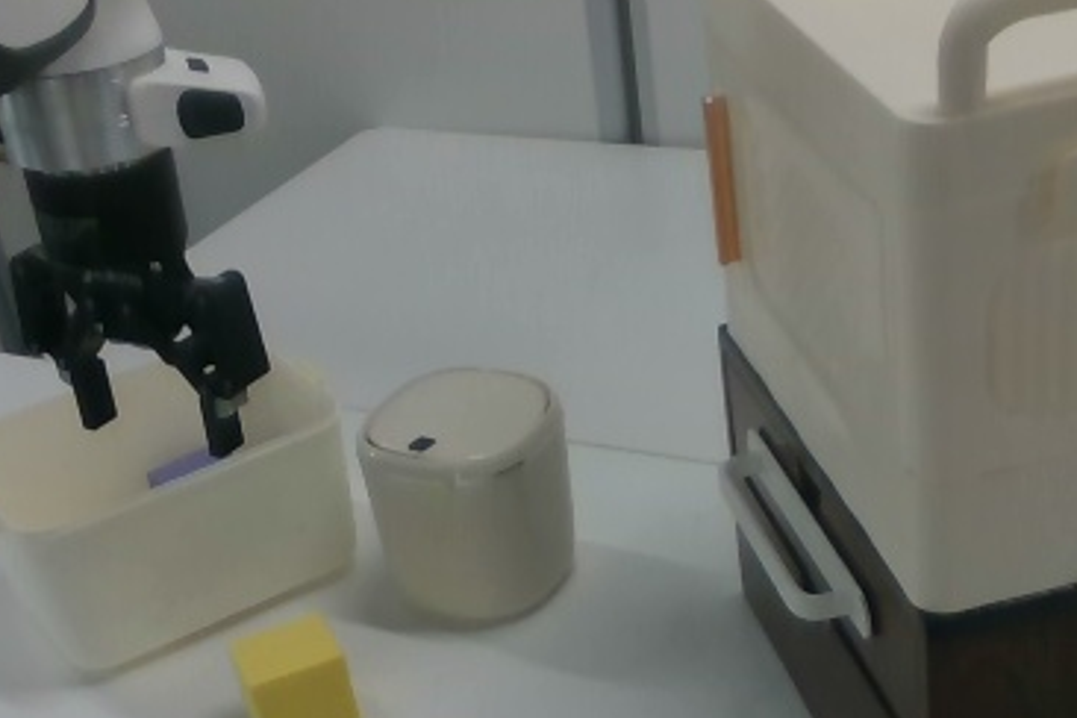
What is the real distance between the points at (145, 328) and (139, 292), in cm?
1.8
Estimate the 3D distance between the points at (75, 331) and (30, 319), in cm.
3.7
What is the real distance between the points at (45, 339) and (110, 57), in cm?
19.5
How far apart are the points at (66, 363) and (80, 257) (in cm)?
10.1
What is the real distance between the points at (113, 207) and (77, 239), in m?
0.03
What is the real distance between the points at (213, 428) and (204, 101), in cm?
17.4
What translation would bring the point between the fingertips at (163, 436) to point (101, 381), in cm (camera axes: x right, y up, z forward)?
-3.8, 3.2, 1.2
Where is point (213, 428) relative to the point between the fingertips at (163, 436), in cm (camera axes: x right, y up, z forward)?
3.6, 0.2, -4.0
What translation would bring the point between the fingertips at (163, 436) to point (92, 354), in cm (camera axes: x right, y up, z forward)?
-4.0, 4.6, 0.3
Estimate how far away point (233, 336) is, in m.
0.92
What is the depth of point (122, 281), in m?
0.93
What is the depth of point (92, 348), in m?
1.00
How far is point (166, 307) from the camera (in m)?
0.93
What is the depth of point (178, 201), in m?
0.92
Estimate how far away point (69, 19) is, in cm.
79.9
